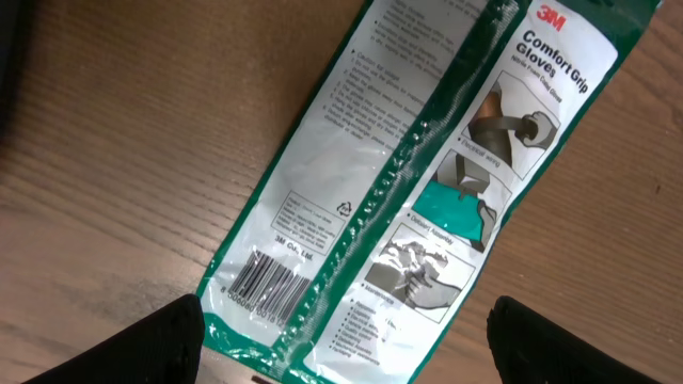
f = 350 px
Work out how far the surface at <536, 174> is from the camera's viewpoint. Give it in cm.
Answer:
around 19.5 cm
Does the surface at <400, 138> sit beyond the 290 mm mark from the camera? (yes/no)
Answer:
no
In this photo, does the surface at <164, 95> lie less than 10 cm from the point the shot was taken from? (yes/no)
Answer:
no
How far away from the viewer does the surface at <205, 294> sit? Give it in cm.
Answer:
around 19.1 cm
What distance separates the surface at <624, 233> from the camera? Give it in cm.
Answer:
around 22.4 cm
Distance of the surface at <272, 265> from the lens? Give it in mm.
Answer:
around 190 mm
